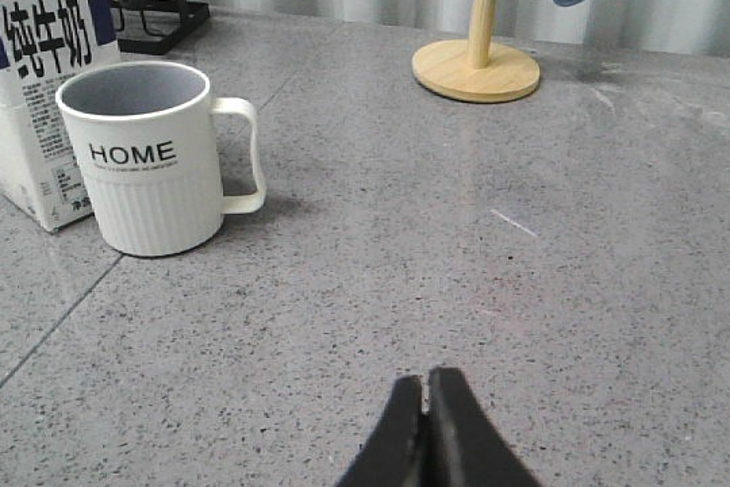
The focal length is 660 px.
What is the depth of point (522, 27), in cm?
80.1
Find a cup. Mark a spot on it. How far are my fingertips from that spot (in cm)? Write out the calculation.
Where the fingertips would meet: pixel (434, 422), depth ≈ 11.7 cm
Cup: pixel (176, 209), depth ≈ 39.9 cm
Forward = object depth - fingertip depth = 39.9 - 11.7 = 28.2 cm
Right of the fingertips ≈ -14.7 cm
Down from the fingertips ≈ -5.0 cm
Distance = sqrt(forward^2 + right^2 + down^2) = sqrt(28.2^2 + (-14.7)^2 + (-5.0)^2) = 32.2 cm
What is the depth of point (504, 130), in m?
0.57
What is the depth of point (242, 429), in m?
0.31
